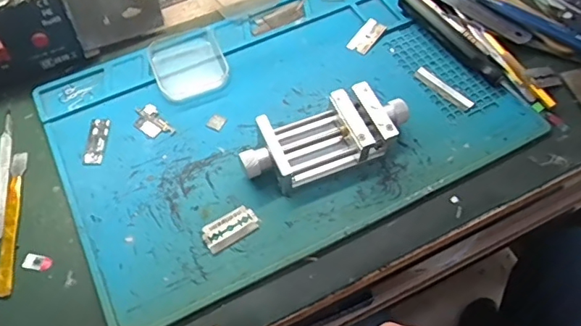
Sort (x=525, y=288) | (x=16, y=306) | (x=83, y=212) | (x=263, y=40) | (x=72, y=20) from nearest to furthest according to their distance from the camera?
(x=16, y=306)
(x=83, y=212)
(x=72, y=20)
(x=263, y=40)
(x=525, y=288)

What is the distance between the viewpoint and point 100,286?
348 mm

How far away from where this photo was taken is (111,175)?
0.392 m

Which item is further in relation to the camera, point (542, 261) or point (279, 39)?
point (542, 261)

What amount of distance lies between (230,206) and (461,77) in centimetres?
23.1

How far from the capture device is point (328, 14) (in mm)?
484

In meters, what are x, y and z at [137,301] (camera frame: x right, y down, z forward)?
(-0.106, 0.096, 0.341)

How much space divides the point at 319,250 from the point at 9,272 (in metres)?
0.222

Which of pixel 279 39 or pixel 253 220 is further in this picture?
pixel 279 39

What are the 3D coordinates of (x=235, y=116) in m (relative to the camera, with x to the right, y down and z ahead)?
(-0.047, -0.039, 0.423)

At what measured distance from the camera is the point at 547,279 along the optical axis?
0.633 meters

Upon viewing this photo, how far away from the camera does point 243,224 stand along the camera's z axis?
0.371 meters

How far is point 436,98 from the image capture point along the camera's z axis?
16.97 inches

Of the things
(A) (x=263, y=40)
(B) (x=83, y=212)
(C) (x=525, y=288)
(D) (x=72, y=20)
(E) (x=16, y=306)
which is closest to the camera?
(E) (x=16, y=306)

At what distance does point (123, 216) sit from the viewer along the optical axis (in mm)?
374

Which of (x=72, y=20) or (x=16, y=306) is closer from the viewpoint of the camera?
(x=16, y=306)

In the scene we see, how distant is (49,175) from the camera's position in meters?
0.392

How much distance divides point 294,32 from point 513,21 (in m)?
0.198

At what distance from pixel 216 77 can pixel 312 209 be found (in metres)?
0.151

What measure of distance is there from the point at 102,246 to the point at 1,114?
165mm

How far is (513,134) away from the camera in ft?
1.351

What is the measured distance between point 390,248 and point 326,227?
0.049 metres

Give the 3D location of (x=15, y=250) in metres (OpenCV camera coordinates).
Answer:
(-0.201, 0.064, 0.359)
